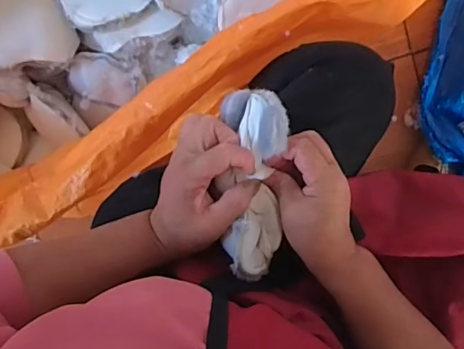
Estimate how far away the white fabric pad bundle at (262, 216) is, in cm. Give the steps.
Endpoints: (257, 88), (244, 279)
True size ≈ 17.2 cm
Apparent size = √((257 − 244)² + (279 − 88)²) = 191 px
Focal length ≈ 480 px
Distance from the camera = focal length × true size ÷ apparent size = 480 × 17.2 ÷ 191 = 43.2 cm
